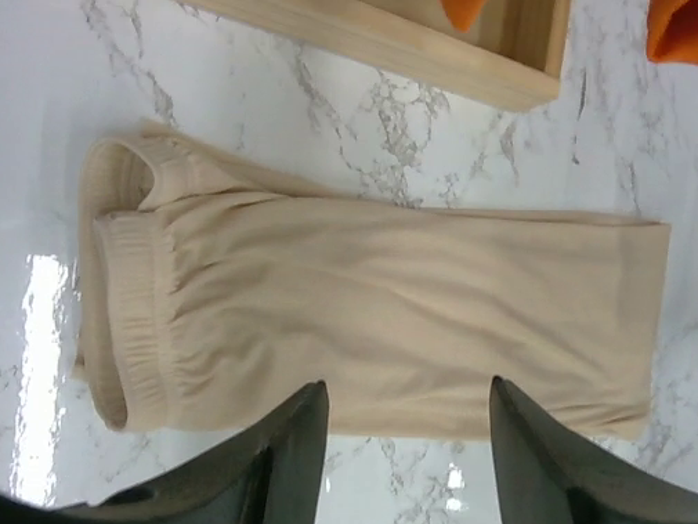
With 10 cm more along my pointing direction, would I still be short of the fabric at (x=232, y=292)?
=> Yes.
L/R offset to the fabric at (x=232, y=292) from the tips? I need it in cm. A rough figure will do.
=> 11 cm left.
